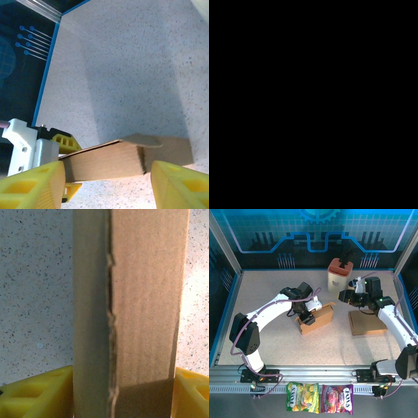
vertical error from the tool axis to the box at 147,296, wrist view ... up by 2 inches
